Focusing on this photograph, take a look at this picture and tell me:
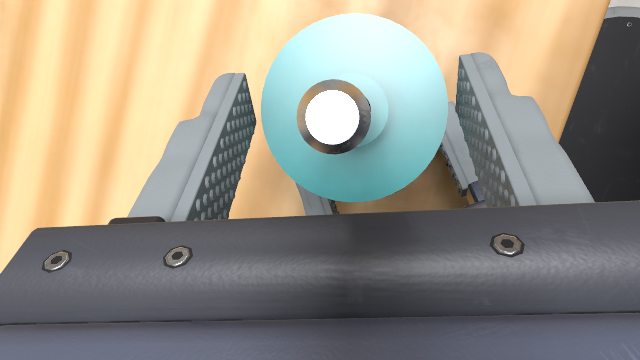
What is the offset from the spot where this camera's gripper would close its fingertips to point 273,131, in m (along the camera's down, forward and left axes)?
(0.014, -0.004, 0.026)

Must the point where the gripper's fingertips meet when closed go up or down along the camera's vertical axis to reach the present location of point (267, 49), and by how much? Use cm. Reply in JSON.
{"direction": "up", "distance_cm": 5.1}

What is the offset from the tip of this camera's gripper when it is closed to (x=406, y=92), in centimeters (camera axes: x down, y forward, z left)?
(0.3, -1.0, -1.7)

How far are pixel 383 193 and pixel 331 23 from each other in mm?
57

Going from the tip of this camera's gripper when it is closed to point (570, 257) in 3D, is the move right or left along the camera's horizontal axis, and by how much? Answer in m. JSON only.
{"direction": "right", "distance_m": 0.024}

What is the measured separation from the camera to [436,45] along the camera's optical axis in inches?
11.30

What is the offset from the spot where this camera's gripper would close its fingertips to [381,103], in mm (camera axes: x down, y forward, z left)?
(7, -19, -8)

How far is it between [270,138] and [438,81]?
0.06 m

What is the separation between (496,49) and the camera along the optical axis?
0.931 ft

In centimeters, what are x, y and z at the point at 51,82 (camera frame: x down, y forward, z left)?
(-6.4, 31.5, 17.7)

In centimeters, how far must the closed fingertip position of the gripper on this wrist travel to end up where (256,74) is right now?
15.3

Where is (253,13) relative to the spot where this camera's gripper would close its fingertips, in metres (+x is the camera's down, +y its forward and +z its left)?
(-0.073, 0.135, 0.052)

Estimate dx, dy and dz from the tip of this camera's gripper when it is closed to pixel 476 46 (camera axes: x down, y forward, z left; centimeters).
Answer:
(-4.9, 12.4, -8.3)

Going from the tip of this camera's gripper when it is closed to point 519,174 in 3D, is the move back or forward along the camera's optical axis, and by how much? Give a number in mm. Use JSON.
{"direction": "back", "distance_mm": 59}

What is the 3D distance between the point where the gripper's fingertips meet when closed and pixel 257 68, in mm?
153

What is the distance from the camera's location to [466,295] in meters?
0.06

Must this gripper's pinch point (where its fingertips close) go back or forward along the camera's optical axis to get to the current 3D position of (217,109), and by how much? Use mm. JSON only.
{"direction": "back", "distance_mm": 21}

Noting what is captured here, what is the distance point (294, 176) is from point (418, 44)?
0.188 ft

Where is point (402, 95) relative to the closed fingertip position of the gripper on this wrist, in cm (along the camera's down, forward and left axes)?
(0.3, -1.0, -1.5)

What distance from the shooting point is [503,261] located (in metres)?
0.07
